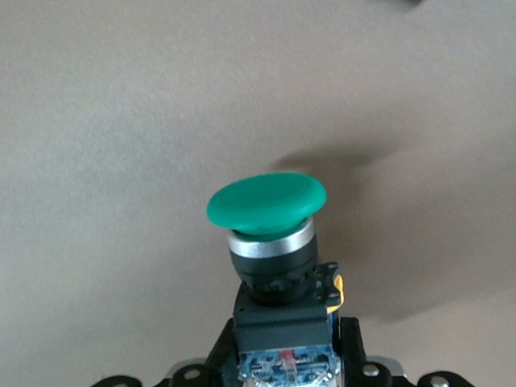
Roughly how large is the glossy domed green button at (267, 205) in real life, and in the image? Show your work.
Actual size ≈ 3.9 cm
Edge pixels: (206, 210), (325, 201)
Apparent size = sqrt((325 - 206)^2 + (210 - 201)^2) = 119 px
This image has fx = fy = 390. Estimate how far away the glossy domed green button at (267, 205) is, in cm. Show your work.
Depth = focal length * actual size / apparent size = 390 * 3.9 / 119 = 12.8 cm
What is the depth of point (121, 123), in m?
0.157
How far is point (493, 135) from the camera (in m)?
0.144
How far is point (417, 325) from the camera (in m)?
0.174
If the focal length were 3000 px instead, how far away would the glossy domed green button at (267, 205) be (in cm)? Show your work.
Depth = focal length * actual size / apparent size = 3000 * 3.9 / 119 = 98.3 cm
